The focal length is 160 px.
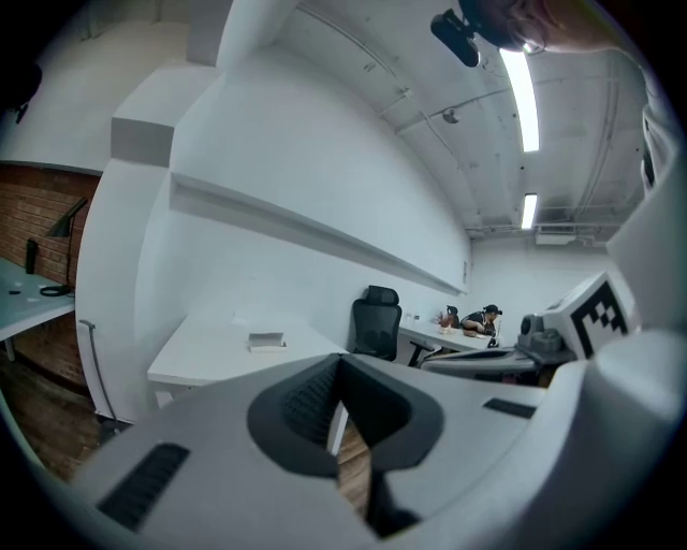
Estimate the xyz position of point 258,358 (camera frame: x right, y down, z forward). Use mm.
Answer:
(-333, 323, 544)

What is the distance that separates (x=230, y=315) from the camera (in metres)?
0.84

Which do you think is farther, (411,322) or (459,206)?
(459,206)

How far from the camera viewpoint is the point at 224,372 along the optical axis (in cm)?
39.5

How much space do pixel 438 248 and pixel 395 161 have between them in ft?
4.82

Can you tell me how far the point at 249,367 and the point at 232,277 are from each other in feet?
1.95

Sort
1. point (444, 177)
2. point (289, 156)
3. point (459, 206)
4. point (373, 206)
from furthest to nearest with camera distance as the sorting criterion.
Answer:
point (459, 206), point (444, 177), point (373, 206), point (289, 156)

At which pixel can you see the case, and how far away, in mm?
(265,341), 665 mm

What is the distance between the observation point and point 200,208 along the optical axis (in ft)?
2.31

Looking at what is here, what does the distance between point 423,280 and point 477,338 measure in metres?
1.11

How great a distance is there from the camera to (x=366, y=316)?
1.43 m

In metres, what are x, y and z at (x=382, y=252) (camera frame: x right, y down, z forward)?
(0.372, -0.213, 1.541)

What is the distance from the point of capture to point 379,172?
1418mm

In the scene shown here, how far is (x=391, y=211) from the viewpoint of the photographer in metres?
1.53

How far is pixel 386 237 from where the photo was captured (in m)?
1.48

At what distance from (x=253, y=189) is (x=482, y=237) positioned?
5.70m

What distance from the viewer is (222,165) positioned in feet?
2.08

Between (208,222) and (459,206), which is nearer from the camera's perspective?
(208,222)
